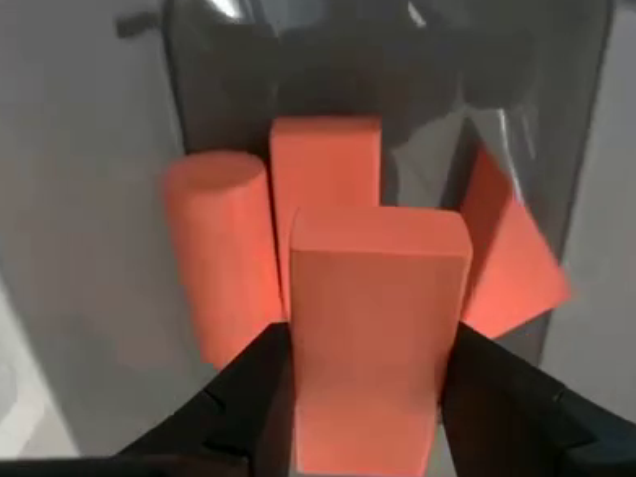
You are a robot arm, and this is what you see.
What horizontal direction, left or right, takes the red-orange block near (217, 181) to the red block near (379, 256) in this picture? right
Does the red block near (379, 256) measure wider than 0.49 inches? yes
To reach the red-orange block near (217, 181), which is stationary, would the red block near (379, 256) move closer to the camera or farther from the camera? farther
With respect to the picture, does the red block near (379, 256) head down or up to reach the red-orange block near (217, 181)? up
